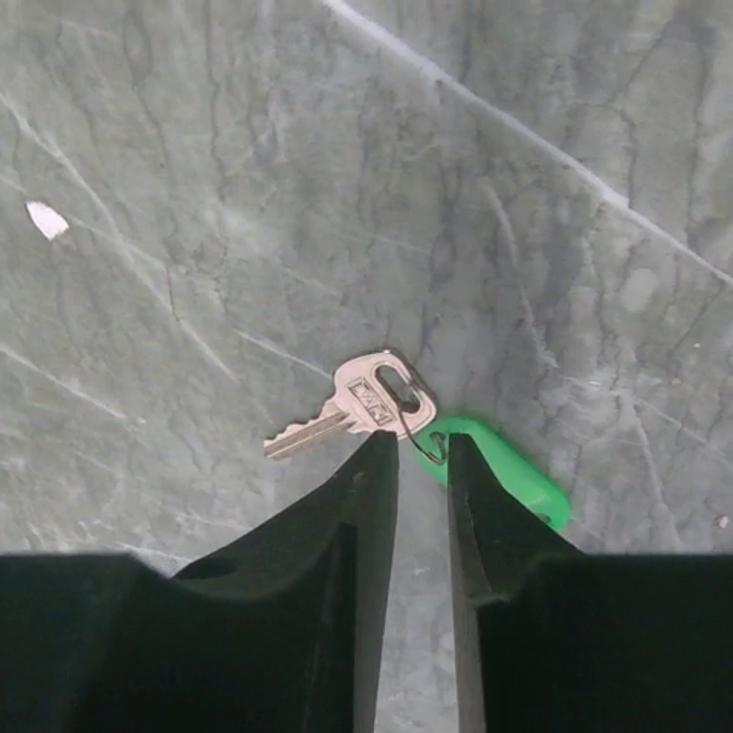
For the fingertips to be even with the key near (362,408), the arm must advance 0.018 m.
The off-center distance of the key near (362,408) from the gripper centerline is 0.015 m left.
